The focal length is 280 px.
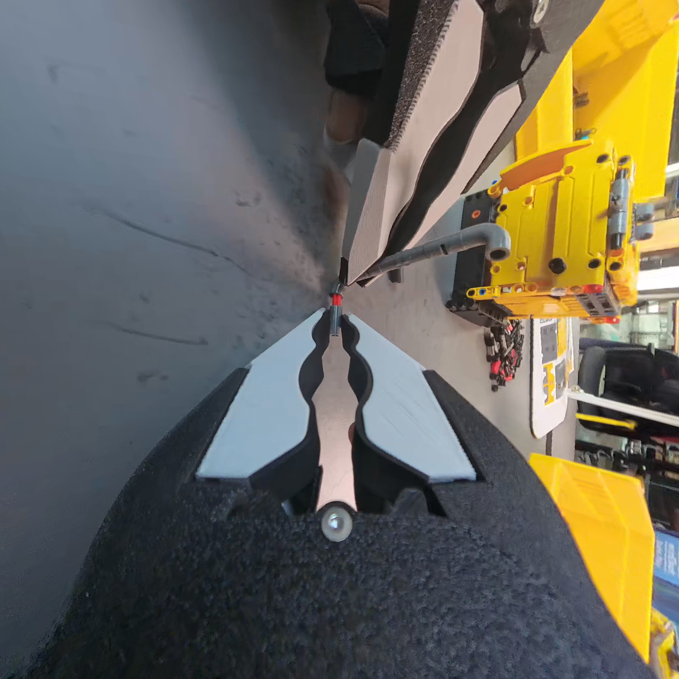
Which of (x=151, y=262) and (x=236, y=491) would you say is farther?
(x=151, y=262)

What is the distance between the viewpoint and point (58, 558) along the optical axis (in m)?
0.090

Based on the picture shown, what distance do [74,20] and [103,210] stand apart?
58 mm

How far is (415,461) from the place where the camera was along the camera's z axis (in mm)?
66

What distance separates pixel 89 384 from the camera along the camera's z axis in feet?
0.310

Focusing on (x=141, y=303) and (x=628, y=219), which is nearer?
(x=141, y=303)

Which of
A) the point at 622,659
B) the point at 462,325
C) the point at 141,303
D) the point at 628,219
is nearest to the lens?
the point at 622,659

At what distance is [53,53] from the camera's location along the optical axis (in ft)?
0.287

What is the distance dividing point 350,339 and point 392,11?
0.102 meters

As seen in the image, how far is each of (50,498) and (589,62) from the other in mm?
693

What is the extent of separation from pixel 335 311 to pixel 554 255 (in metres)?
0.142

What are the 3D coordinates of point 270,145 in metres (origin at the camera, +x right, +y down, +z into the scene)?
(-0.032, -0.092, 0.134)

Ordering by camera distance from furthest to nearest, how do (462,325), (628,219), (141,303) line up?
1. (462,325)
2. (628,219)
3. (141,303)

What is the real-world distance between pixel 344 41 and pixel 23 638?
0.217 metres

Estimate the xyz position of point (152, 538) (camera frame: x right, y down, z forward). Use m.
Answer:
(-0.035, 0.037, 0.053)

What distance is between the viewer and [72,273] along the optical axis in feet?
0.300

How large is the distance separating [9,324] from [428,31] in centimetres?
14.5

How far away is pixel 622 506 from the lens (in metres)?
0.323

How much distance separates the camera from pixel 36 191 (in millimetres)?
86

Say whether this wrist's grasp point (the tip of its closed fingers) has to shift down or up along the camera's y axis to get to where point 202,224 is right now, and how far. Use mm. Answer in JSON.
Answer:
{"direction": "up", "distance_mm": 32}

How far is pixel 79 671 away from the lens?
3.7 cm

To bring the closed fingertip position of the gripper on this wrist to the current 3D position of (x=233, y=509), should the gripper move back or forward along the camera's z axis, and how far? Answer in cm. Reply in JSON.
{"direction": "back", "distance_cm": 9.5}

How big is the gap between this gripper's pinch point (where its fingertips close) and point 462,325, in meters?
0.149

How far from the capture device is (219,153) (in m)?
0.119

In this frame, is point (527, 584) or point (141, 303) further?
point (141, 303)

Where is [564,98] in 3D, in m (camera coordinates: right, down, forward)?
(0.208, -0.223, 0.264)

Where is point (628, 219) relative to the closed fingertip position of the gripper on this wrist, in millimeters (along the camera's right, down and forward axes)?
(163, -54, 9)
